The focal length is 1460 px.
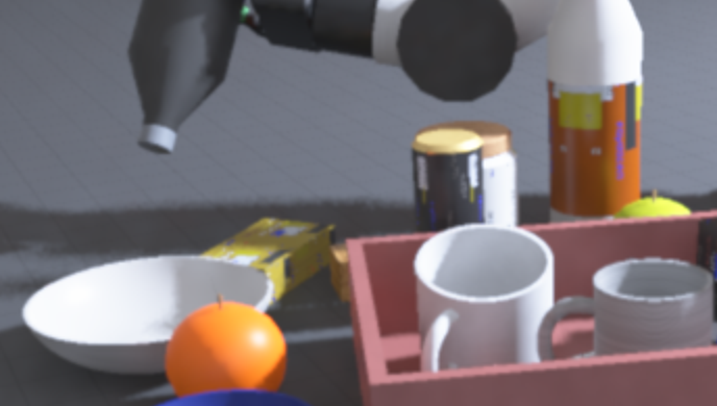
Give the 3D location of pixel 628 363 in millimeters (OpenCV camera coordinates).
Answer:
(153, 91, 818)

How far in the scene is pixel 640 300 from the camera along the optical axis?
2.820ft

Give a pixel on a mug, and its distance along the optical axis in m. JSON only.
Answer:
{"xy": [482, 273], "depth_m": 1.009}

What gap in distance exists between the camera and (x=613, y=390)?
0.822m

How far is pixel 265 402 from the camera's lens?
2.985 feet

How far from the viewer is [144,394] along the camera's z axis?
100.5 centimetres

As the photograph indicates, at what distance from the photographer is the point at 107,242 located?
4.379 ft

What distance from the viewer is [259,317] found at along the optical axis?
3.115ft

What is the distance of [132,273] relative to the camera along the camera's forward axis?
1.143 m

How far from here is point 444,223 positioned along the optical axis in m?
1.083

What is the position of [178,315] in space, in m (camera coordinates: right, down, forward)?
(-0.137, 0.086, 1.125)
